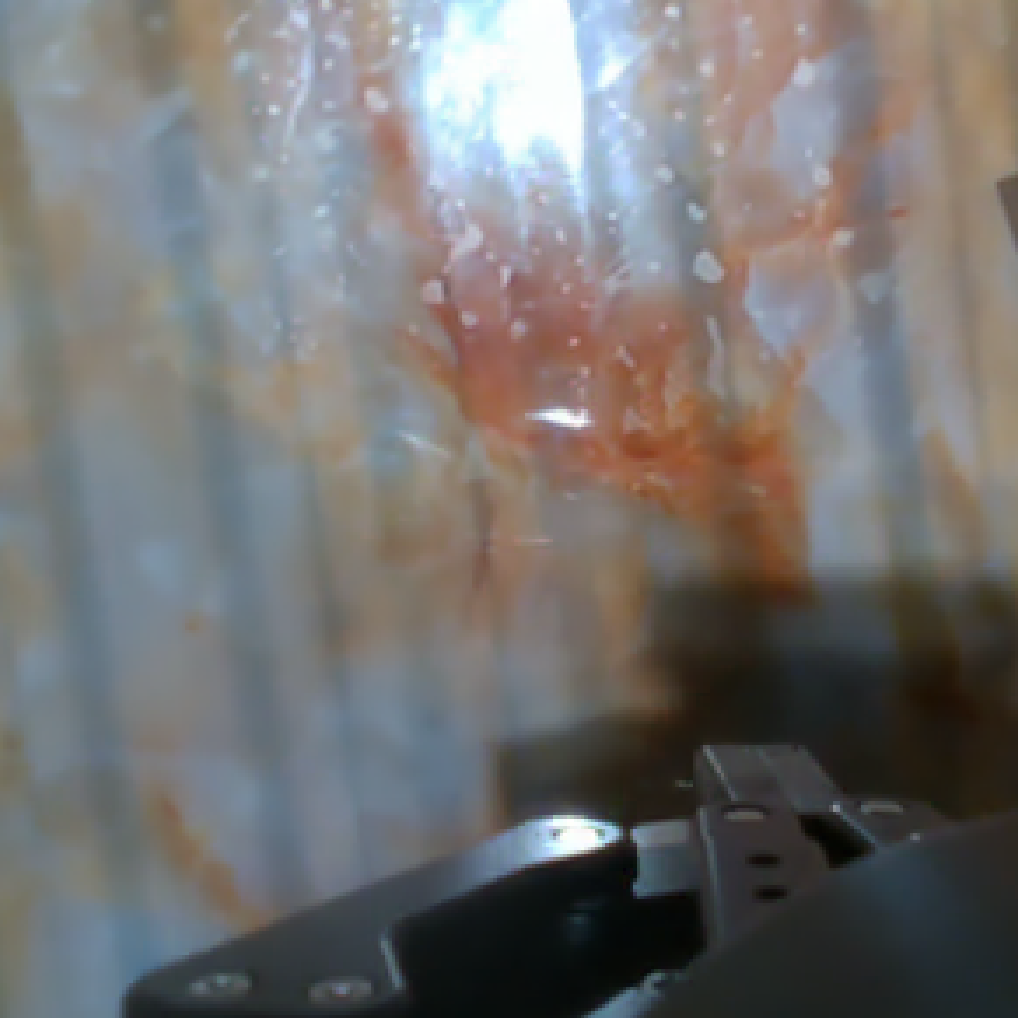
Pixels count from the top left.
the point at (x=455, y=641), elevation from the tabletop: 0 cm
